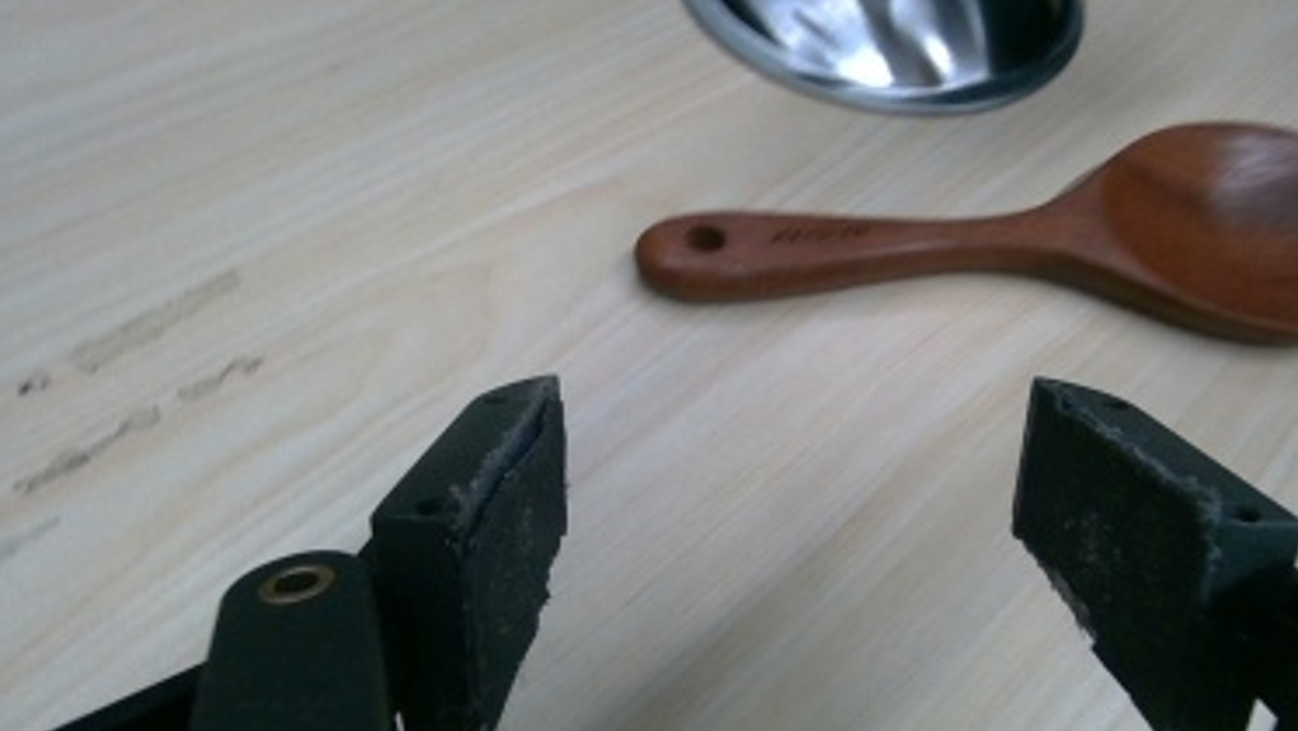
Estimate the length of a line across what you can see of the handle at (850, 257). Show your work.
Physical span ≈ 10.7 cm
Edge pixels: (638, 257), (1049, 257)
Span in pixels = 1049 - 638 = 411 px
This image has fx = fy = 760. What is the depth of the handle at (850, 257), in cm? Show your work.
Depth = focal length · physical span / span in pixels = 760 · 10.7 / 411 = 19.8 cm
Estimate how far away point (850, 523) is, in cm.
16.9
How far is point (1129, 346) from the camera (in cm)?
19.9
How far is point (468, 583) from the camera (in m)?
0.069
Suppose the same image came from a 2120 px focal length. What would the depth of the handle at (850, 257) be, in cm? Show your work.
Depth = focal length · physical span / span in pixels = 2120 · 10.7 / 411 = 55.2 cm
